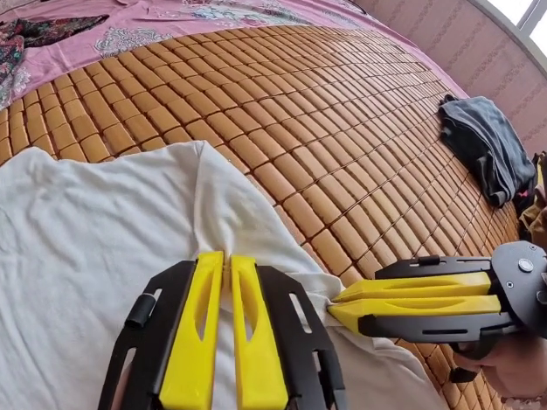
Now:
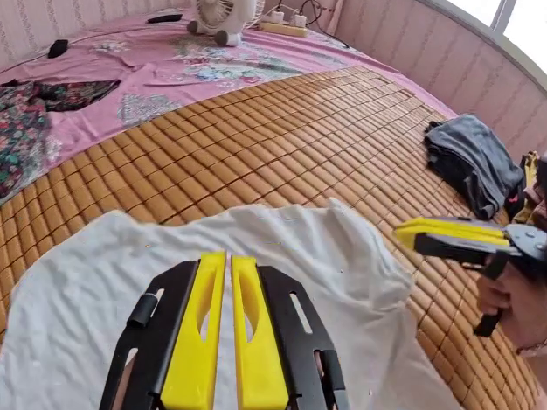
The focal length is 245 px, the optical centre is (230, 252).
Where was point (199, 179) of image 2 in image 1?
[172, 109]
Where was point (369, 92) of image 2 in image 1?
[383, 55]
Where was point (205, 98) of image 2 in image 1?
[198, 32]
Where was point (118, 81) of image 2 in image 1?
[106, 16]
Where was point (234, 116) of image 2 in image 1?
[227, 51]
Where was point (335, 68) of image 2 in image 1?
[348, 27]
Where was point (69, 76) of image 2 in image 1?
[56, 14]
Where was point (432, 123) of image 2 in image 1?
[449, 97]
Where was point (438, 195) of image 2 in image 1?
[449, 169]
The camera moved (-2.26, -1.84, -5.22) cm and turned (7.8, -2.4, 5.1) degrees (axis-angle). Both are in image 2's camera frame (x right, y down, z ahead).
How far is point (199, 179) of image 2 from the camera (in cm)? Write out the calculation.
In image 1: (172, 109)
Lens distortion: too large to triangulate
Depth ~ 28.8 cm
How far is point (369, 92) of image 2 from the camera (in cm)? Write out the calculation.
In image 1: (383, 55)
Lens distortion: too large to triangulate
Depth ~ 47.2 cm
